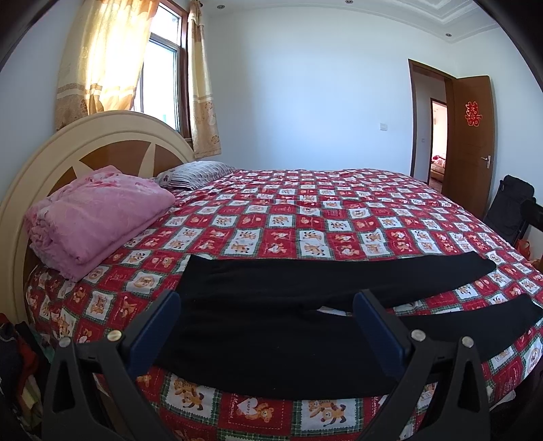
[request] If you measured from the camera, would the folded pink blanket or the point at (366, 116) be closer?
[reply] The folded pink blanket
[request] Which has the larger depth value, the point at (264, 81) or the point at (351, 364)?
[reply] The point at (264, 81)
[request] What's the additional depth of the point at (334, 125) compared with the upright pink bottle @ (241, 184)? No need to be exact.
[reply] I don't see any upright pink bottle in this image.
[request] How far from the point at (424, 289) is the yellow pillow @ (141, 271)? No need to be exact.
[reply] This photo doesn't show any yellow pillow.
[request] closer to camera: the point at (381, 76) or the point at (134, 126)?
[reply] The point at (134, 126)
